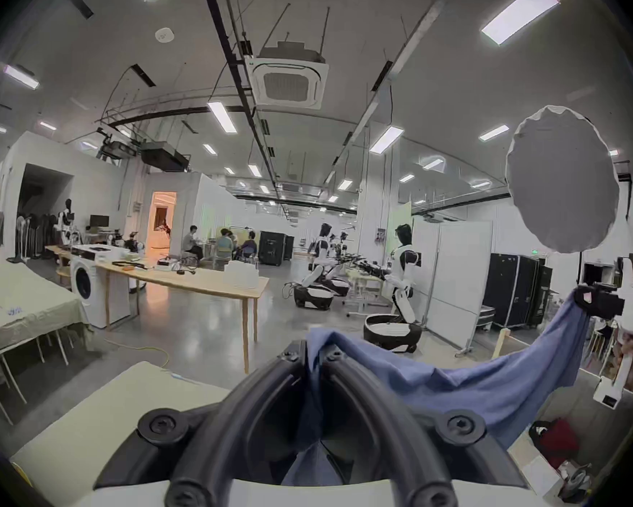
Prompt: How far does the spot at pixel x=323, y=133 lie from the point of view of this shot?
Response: 6.39 m, roughly.

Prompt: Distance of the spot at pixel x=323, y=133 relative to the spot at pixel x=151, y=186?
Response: Looks like 6.46 m.

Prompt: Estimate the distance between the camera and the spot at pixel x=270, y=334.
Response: Approximately 2.40 m.

